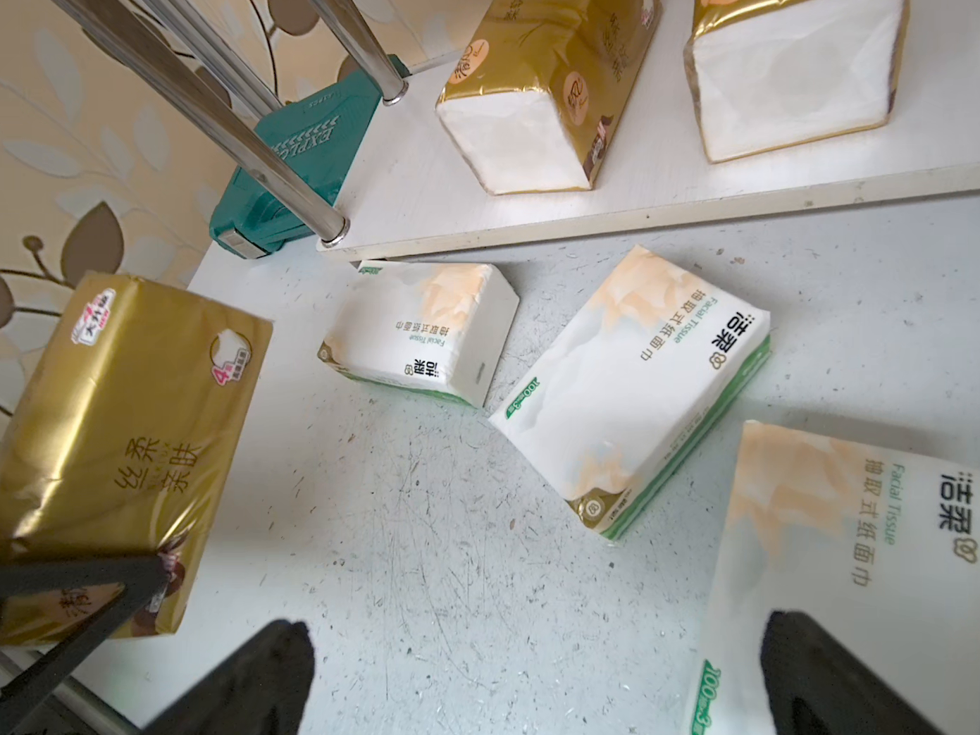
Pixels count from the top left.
Width of the white tissue box at (419, 330) greater than 9 inches? Answer: no
Compute the depth of the gold tissue pack at (109, 468) in camera coordinates. Tell me briefly. Answer: Roughly 8.3 inches.
Which one is closer up, the white tissue box at (419, 330) or the white tissue pack at (861, 533)? Answer in a sentence. Answer: The closer one is the white tissue pack.
What's the real length of the white tissue box at (419, 330), longest dimension? Tell me briefly. Answer: About 5.3 inches.
